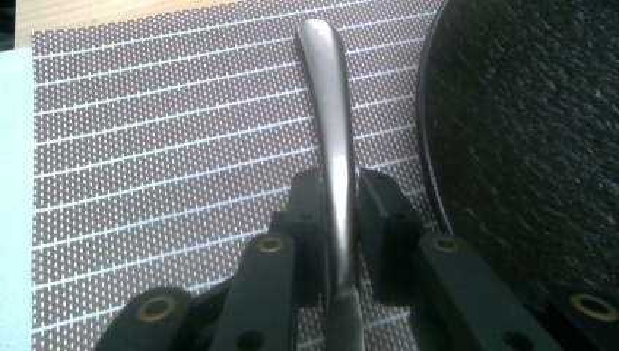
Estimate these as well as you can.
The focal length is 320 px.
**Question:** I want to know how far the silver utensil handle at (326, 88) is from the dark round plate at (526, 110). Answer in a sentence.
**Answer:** Measured point to point, the silver utensil handle at (326, 88) and the dark round plate at (526, 110) are 7.2 centimeters apart.

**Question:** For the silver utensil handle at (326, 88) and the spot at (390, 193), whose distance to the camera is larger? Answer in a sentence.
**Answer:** Of the silver utensil handle at (326, 88) and the spot at (390, 193), the more distant from the viewpoint is the silver utensil handle at (326, 88).

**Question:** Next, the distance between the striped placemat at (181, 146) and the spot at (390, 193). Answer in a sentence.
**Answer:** A straight line from the striped placemat at (181, 146) to the spot at (390, 193) would be 7.8 centimeters long.

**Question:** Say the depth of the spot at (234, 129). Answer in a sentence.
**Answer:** Measured from the camera, the spot at (234, 129) is 12.0 centimeters away.

